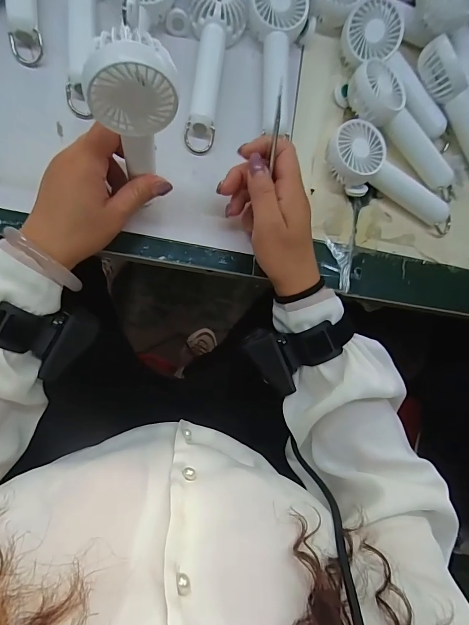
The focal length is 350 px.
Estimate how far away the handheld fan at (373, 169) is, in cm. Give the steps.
Endpoints: (342, 124), (439, 228)
Physical span ≈ 14.9 cm
Apparent span = √((439 − 342)² + (228 − 124)²) = 142 px
Distance from the camera = focal length × physical span ÷ apparent span = 350 × 14.9 ÷ 142 = 36.7 cm
